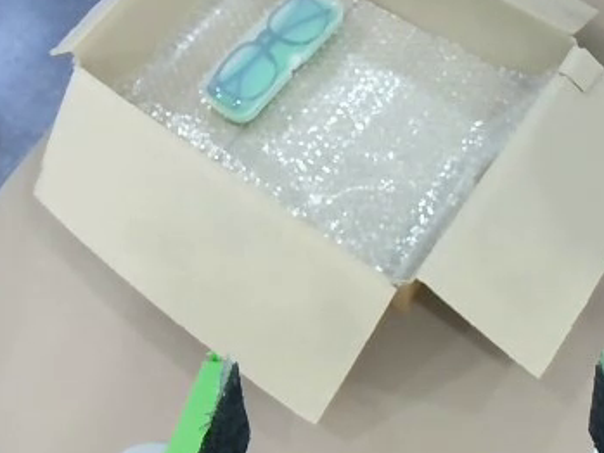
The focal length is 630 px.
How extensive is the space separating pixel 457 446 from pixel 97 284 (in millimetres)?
342

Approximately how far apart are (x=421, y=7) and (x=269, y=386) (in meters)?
0.372

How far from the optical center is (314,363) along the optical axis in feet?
1.467

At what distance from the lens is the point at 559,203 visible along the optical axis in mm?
443

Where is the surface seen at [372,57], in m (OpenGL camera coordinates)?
(0.066, 0.162, -0.586)

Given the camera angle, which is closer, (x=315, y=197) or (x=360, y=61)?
(x=315, y=197)

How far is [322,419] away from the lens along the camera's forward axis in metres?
0.491

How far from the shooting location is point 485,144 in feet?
1.738

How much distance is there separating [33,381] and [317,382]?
272 mm

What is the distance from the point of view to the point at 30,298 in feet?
1.830

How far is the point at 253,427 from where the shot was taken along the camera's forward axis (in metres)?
0.495

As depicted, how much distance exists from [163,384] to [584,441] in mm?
351

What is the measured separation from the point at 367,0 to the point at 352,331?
353 mm

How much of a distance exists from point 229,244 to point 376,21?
28.5 cm

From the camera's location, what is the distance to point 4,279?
0.569m

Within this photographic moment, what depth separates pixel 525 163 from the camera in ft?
1.442

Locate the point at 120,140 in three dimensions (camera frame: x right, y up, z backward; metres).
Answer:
(-0.153, 0.069, -0.507)

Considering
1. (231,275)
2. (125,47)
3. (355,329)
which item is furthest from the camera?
(125,47)

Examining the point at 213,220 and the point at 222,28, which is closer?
the point at 213,220

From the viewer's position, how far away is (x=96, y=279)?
1.823 feet

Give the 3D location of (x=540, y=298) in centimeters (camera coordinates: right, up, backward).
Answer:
(17.3, -5.4, -43.3)

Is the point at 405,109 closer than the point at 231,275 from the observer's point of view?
No

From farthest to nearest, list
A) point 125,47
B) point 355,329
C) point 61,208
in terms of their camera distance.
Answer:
point 125,47 > point 61,208 > point 355,329
